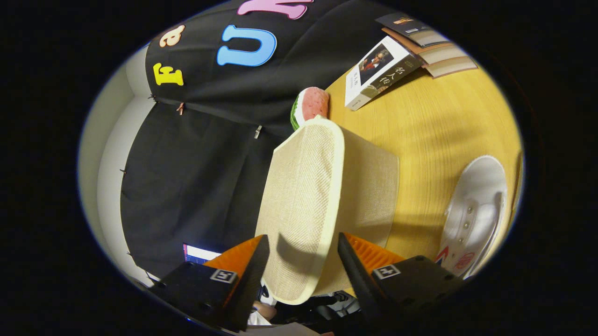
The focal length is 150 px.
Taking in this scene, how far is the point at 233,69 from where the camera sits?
577 mm

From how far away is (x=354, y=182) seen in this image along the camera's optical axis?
16.5 cm

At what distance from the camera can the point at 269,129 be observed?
3.478 ft

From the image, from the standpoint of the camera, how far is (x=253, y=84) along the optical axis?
2.301 ft

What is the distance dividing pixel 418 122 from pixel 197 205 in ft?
3.977

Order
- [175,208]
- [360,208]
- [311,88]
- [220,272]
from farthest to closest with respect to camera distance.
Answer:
1. [175,208]
2. [311,88]
3. [360,208]
4. [220,272]

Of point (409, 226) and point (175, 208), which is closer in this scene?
point (409, 226)

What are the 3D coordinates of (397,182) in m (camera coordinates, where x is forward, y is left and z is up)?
(0.223, -0.157, -0.016)

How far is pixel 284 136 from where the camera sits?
1106 millimetres

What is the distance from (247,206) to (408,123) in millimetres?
1015

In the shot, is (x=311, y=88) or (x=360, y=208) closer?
(x=360, y=208)

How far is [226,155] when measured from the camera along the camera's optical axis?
3.223 ft

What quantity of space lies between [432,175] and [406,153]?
71 mm

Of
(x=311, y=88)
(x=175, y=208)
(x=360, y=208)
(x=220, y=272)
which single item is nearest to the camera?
(x=220, y=272)

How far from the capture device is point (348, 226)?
159 millimetres

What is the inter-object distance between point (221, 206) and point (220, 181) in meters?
0.200

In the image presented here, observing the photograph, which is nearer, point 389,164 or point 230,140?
point 389,164

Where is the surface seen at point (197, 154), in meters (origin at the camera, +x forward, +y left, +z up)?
(0.914, 0.772, 0.162)

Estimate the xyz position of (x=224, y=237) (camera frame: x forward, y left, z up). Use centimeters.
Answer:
(89.1, 55.4, -51.4)

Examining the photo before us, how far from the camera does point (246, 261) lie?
8.9cm

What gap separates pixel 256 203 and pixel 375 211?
0.927m

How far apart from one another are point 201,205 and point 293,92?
1023 mm

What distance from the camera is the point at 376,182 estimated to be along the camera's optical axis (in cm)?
19.1
